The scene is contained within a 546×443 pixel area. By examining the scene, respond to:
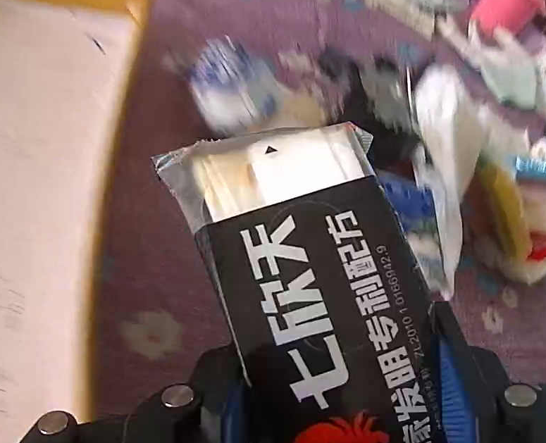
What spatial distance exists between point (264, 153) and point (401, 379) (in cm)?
6.8

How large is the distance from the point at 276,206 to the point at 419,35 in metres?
0.431

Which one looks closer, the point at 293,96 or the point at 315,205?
the point at 315,205

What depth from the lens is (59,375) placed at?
0.150 meters

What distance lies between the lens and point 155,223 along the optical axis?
20.6 cm

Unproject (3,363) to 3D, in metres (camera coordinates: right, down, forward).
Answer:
(-0.110, 0.056, 0.142)

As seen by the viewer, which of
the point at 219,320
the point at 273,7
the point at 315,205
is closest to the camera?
the point at 315,205

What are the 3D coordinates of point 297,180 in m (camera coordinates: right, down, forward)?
(0.006, -0.011, 0.113)

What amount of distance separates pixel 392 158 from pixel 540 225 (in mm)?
111

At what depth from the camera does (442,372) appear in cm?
9.4

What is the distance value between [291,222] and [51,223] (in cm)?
13.0

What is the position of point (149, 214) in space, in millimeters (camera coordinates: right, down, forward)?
(-61, -3, 208)

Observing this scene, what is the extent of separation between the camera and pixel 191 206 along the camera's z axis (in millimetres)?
109

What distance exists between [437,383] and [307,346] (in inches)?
1.38

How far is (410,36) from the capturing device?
433 mm

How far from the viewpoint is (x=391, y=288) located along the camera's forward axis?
0.105m

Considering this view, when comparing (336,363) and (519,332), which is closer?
(336,363)

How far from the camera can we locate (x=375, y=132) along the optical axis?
9.71 inches

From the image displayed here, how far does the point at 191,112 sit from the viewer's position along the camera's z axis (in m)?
0.254

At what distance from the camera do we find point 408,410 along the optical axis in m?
0.096

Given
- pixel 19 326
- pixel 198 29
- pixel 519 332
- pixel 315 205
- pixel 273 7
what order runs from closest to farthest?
1. pixel 315 205
2. pixel 19 326
3. pixel 519 332
4. pixel 198 29
5. pixel 273 7

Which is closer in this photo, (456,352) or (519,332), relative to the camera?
(456,352)

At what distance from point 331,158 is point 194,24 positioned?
9.20 inches
